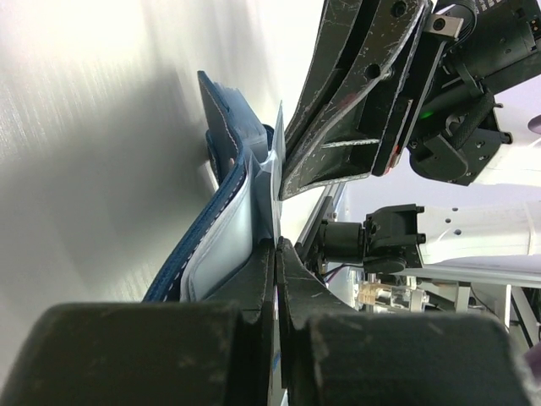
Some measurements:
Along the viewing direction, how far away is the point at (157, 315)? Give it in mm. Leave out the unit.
34
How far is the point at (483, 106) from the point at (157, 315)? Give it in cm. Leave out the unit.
28.7
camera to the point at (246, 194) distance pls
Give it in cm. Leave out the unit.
11.6
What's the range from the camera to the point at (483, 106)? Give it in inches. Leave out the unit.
9.8
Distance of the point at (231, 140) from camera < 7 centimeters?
no
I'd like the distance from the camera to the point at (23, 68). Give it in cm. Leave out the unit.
10.9
